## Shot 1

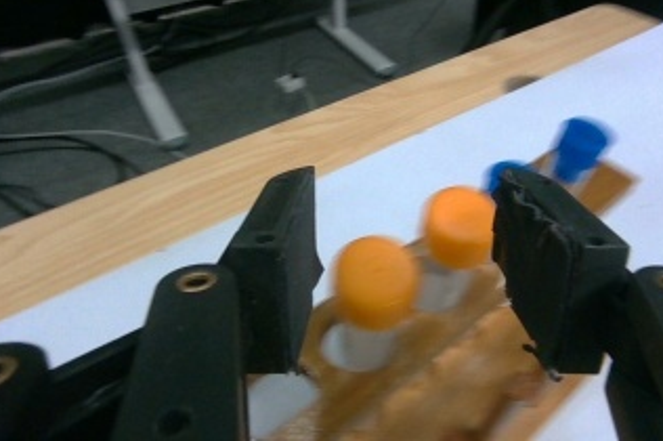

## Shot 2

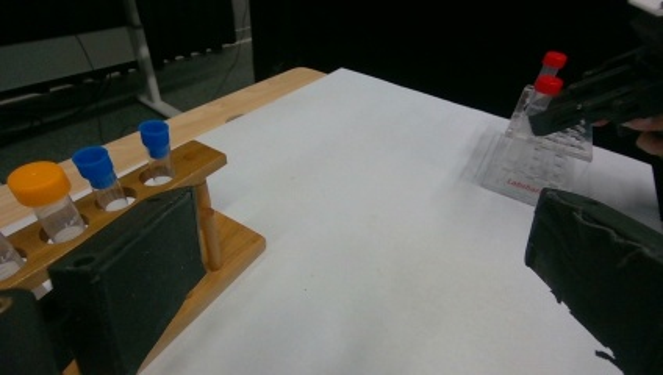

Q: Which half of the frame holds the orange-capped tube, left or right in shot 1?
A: right
